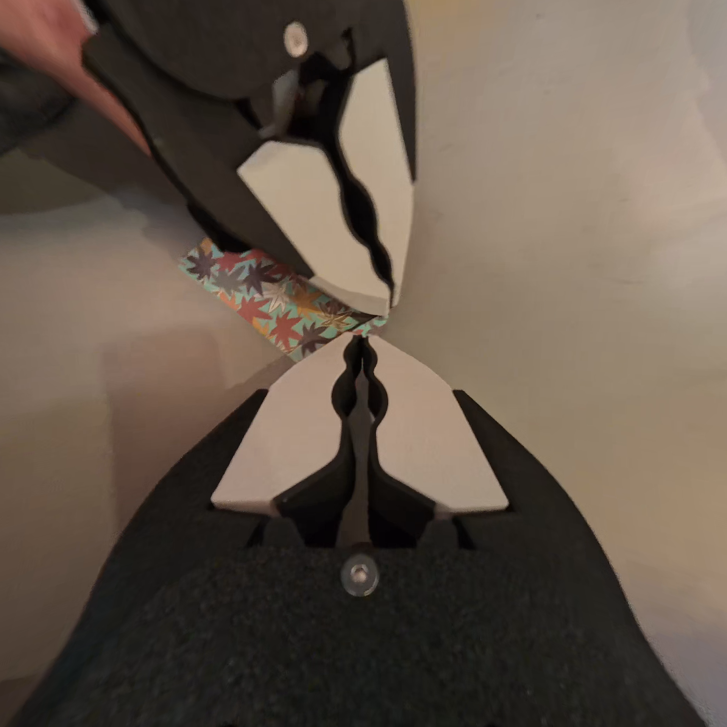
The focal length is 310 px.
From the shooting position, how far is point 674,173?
205 mm

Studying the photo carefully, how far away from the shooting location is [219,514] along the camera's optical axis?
0.202 feet

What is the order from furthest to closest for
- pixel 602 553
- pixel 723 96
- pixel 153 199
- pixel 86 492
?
pixel 723 96
pixel 153 199
pixel 86 492
pixel 602 553

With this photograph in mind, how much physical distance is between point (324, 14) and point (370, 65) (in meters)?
0.021

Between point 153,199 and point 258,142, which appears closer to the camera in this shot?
point 258,142

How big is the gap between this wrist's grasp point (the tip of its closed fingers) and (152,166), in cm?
14.8

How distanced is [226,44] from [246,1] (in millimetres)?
10

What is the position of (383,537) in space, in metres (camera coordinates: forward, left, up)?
(0.147, -0.010, -0.084)

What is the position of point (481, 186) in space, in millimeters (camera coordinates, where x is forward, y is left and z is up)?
(186, -72, 108)

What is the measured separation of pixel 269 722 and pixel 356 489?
4.52 inches

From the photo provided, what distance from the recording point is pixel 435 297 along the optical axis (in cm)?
17.1

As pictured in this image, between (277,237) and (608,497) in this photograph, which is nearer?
(277,237)

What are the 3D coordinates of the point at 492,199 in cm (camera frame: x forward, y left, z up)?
(18.5, -7.9, 10.0)

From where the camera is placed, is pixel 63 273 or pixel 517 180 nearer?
pixel 63 273

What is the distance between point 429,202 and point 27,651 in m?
0.280

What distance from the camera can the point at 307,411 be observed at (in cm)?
8.5

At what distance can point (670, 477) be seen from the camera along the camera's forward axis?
0.169 m

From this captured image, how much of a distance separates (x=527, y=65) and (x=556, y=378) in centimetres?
21.1

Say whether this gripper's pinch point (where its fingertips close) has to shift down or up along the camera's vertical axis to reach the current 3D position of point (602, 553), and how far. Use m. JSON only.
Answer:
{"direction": "down", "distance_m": 0.045}

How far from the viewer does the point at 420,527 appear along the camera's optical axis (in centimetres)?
6.9

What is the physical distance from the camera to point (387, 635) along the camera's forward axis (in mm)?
43

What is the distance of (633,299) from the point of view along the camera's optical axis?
0.608 ft

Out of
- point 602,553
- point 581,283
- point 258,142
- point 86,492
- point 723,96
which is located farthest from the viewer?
point 723,96

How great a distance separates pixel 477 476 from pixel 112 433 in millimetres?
159

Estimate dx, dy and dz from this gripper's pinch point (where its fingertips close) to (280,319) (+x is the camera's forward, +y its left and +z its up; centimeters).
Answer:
(1.5, 4.3, 1.2)

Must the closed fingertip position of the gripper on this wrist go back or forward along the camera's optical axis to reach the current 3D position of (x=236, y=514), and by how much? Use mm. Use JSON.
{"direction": "back", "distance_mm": 81}

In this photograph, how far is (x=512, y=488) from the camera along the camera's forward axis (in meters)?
0.067
